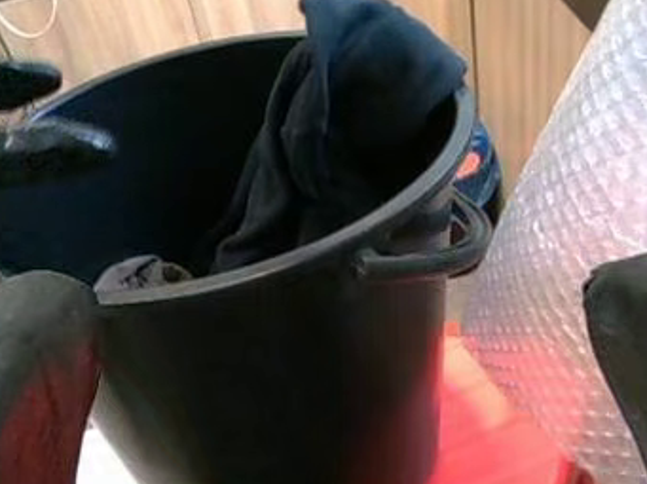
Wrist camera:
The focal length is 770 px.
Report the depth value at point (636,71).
~293 mm
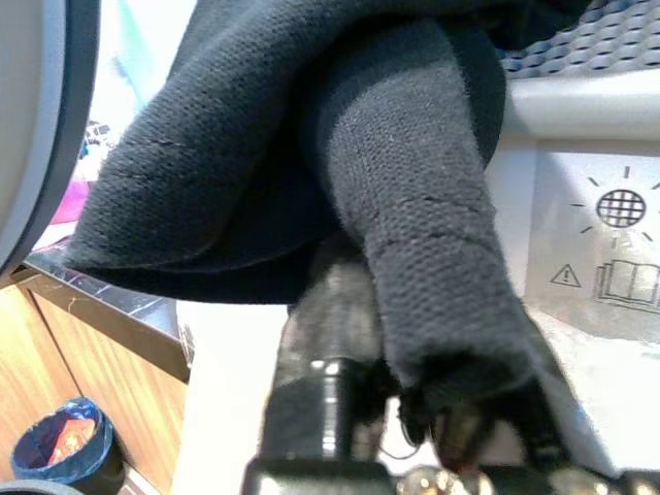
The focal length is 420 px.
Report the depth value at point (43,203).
~193 mm
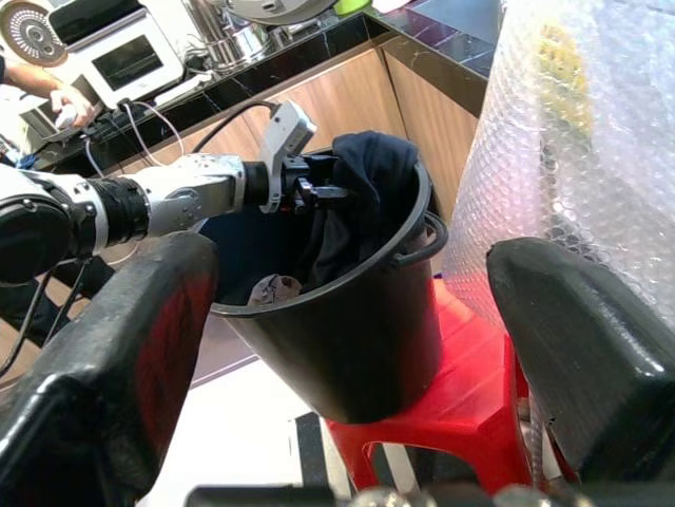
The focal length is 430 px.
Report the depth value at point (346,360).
~436 mm
